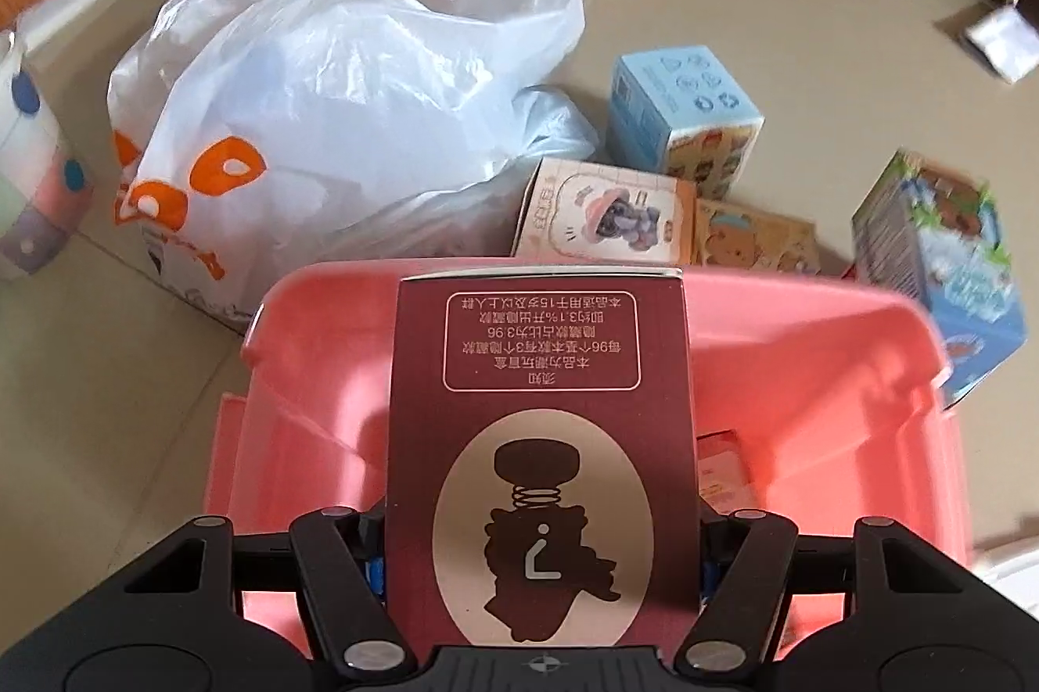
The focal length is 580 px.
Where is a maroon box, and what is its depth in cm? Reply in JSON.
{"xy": [543, 493], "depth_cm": 10.5}
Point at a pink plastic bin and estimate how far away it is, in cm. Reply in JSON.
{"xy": [825, 376], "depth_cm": 24.9}
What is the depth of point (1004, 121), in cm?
50.6
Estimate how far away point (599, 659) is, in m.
0.060
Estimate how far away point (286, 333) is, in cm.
20.7
